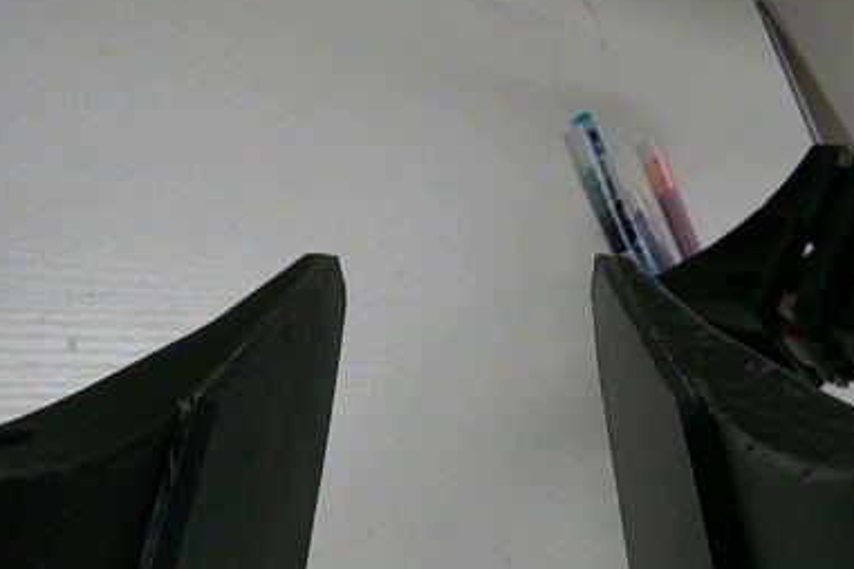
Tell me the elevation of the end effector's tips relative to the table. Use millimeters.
Roughly 199 millimetres

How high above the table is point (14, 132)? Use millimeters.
Roughly 0 millimetres

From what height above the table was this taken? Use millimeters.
Roughly 305 millimetres

